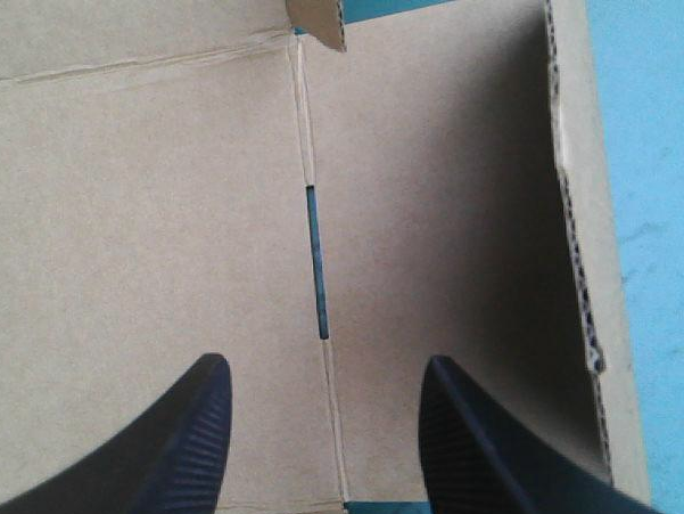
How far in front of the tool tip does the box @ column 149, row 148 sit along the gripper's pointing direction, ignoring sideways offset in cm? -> 13.1 cm forward.
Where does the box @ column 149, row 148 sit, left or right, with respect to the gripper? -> Left, as far as I can tell.
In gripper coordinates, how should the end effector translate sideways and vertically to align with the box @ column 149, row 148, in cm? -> It's 7.2 cm left and 2.8 cm up in the gripper's frame.
